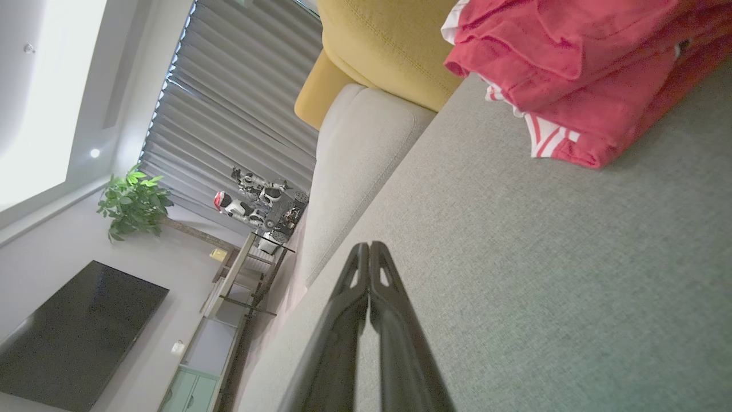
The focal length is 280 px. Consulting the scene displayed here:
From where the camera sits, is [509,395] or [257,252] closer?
[509,395]

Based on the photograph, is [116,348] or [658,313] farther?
[116,348]

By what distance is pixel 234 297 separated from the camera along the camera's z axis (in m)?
2.96

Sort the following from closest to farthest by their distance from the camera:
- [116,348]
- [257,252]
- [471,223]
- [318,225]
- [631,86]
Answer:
[631,86] → [471,223] → [318,225] → [116,348] → [257,252]

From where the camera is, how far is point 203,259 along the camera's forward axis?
3397 mm

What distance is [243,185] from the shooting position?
353.9cm

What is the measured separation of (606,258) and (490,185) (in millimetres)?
105

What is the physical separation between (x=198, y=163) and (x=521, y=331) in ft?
14.30

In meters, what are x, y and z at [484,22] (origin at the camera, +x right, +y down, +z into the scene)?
(0.072, -0.125, 0.167)

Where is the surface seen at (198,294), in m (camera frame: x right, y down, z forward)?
(-1.798, 0.712, 2.995)

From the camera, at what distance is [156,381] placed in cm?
218.3

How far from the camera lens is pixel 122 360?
211.1cm

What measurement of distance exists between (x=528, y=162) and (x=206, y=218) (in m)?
4.53

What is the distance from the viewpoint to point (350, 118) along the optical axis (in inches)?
48.50

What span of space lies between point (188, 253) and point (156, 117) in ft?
5.75

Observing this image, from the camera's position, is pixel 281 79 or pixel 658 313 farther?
pixel 281 79

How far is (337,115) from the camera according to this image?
6.221 ft

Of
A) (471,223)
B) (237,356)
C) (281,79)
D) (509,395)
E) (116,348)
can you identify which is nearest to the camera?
(509,395)

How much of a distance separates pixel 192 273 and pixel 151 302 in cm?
61.2

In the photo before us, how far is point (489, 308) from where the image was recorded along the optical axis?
0.18m

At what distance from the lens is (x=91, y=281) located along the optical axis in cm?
238.4

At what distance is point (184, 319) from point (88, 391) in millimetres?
919

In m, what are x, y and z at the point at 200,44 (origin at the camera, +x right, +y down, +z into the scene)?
(-1.893, -2.099, 3.135)
